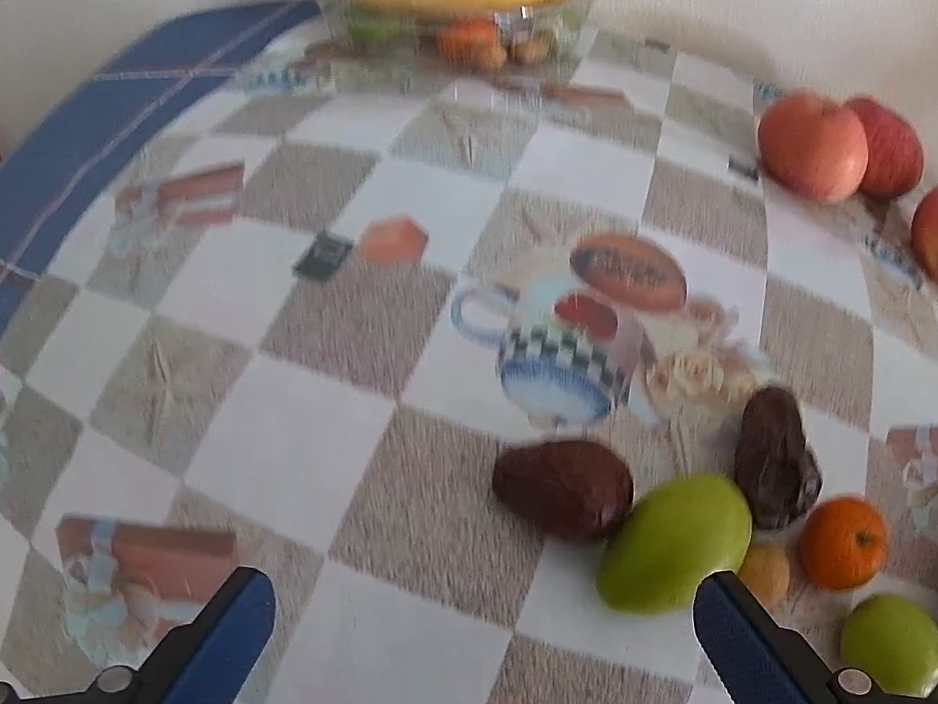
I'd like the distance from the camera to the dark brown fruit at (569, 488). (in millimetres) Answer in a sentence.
The z-distance from the camera to the dark brown fruit at (569, 488) is 149 millimetres.
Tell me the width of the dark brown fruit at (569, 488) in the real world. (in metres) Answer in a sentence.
Width-wise, the dark brown fruit at (569, 488) comes in at 0.031 metres.
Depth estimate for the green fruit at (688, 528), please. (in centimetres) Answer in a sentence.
The depth of the green fruit at (688, 528) is 13.9 centimetres.
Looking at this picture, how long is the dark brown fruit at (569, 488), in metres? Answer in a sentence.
Based on the photo, the length of the dark brown fruit at (569, 488) is estimated at 0.045 metres.
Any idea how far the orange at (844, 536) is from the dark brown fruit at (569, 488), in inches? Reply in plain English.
Straight-line distance, the orange at (844, 536) to the dark brown fruit at (569, 488): 4.2 inches.
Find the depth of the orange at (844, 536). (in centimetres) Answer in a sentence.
In camera coordinates, the orange at (844, 536) has a depth of 14.4 centimetres.
